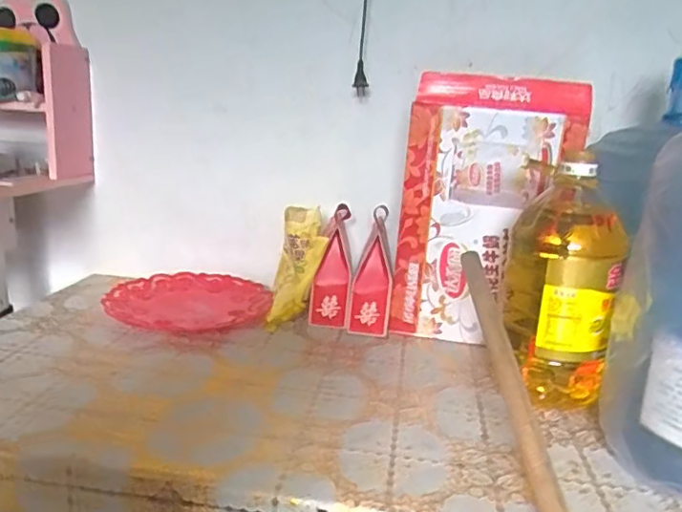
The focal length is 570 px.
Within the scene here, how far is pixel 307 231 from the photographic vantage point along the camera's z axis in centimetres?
103.5

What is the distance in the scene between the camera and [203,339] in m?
0.96

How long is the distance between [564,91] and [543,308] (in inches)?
13.39

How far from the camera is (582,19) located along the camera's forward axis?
101.1 centimetres

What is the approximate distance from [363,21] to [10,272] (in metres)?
1.01

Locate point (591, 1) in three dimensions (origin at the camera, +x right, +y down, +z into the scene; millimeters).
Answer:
(441, -447, 1002)

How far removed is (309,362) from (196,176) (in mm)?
545

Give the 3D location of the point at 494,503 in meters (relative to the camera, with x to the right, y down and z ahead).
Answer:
(0.162, 0.261, 0.601)

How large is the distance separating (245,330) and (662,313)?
650mm

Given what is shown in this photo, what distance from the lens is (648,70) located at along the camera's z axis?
101.8 cm

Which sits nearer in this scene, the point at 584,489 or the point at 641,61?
the point at 584,489

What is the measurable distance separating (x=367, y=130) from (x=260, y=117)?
0.22m

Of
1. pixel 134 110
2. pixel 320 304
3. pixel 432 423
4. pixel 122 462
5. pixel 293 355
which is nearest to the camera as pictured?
pixel 122 462

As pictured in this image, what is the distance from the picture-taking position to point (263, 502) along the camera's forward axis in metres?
0.59

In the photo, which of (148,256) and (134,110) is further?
(148,256)

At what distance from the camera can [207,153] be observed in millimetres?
1200

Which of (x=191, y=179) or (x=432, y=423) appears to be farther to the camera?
(x=191, y=179)

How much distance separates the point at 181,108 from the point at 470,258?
65.7 centimetres

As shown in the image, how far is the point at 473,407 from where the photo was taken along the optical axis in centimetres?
81.3

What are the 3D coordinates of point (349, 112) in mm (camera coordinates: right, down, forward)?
(16, -292, 1158)

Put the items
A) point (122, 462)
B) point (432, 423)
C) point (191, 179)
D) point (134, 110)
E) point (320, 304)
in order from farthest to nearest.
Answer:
point (191, 179)
point (134, 110)
point (320, 304)
point (432, 423)
point (122, 462)

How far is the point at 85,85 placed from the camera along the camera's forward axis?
1.07 meters

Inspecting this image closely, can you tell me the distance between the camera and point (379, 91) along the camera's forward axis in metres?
1.12
